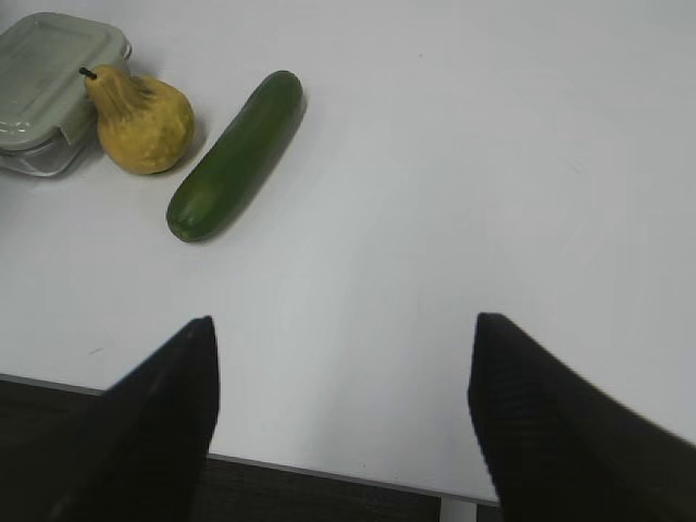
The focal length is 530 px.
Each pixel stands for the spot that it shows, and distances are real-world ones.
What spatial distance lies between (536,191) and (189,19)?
382 mm

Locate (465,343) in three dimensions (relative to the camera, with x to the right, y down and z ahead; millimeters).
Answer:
(77, 68, 357)

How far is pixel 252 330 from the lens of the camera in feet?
1.183

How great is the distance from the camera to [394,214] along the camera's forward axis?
16.36 inches

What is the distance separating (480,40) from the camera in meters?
0.535

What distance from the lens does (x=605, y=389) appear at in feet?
1.120

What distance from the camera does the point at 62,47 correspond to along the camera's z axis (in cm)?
42.6

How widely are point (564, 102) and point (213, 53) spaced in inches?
13.06

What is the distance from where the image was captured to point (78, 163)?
439 millimetres

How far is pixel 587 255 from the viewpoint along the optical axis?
397mm

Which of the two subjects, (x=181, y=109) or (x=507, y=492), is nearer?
(x=507, y=492)

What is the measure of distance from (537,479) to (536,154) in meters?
0.401

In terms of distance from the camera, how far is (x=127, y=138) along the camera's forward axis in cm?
39.0

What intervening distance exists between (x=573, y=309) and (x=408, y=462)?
157mm

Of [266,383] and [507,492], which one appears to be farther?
[266,383]

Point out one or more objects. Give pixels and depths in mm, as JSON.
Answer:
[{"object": "cucumber", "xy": [236, 152], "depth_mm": 397}]

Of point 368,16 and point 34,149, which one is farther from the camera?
point 368,16

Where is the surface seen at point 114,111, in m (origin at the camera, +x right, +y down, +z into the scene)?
(-0.167, -0.092, 0.381)
